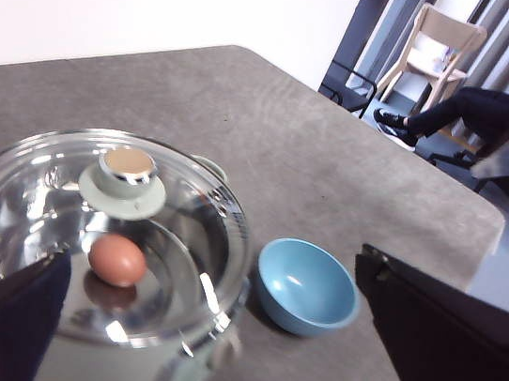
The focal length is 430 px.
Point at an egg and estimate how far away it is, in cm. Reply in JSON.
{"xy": [116, 259], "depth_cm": 40.3}
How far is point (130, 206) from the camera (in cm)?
34.1
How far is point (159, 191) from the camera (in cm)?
36.1
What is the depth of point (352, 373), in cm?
47.3
